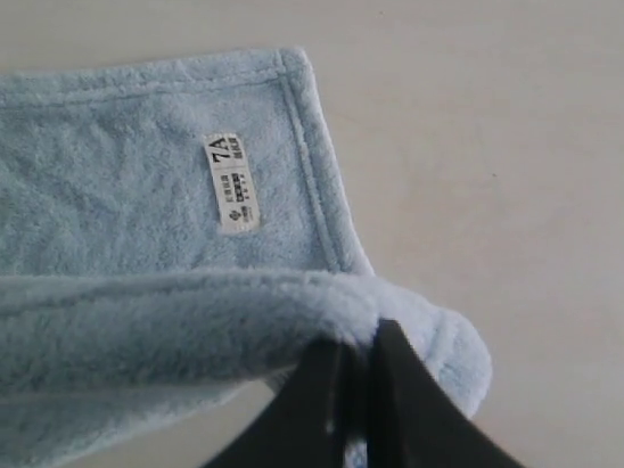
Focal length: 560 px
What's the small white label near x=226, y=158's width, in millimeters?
20 mm
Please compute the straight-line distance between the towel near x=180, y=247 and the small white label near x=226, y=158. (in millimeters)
56 mm
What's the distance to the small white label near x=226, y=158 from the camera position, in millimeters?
309 mm
